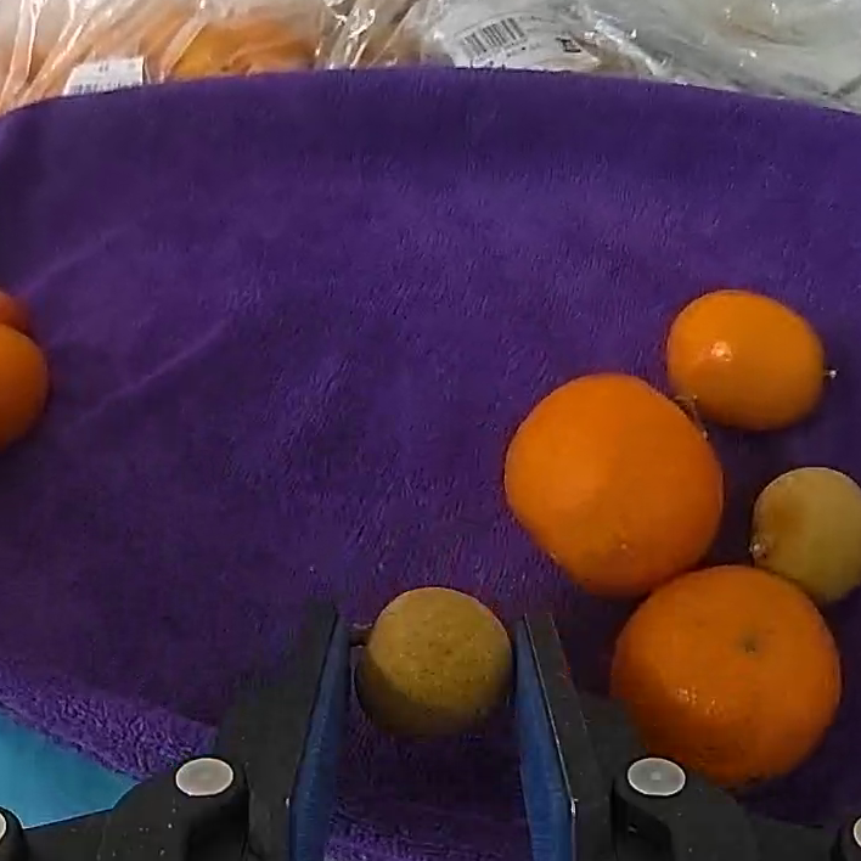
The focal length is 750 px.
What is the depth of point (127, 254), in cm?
23.6
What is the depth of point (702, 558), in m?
0.142
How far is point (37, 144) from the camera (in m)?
0.253
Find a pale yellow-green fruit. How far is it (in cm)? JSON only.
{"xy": [431, 673], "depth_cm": 10.8}
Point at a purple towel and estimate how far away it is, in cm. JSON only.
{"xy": [303, 299], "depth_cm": 20.8}
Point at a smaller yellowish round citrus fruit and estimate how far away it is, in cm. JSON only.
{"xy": [816, 536], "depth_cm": 12.5}
